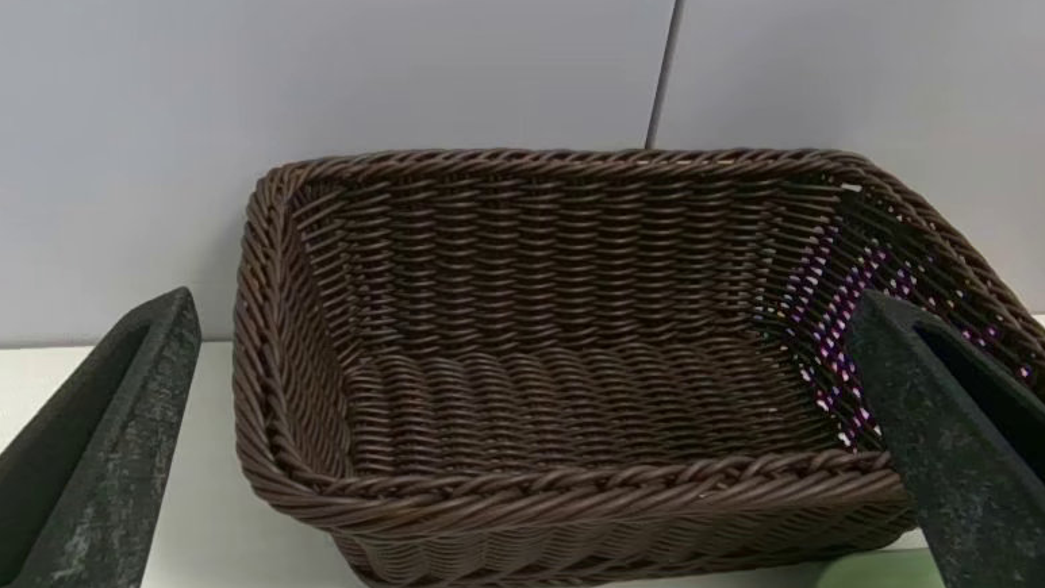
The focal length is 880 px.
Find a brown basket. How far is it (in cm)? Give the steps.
Location: (552, 408)
Edges: (656, 150), (679, 573)
Apparent size = sqrt((679 - 656)**2 + (573 - 150)**2) = 424 px
True size ~ 19.2 cm
Depth = focal length * true size / apparent size = 880 * 19.2 / 424 = 39.8 cm
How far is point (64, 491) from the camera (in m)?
0.081
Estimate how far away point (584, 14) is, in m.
0.371
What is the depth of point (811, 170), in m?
0.412
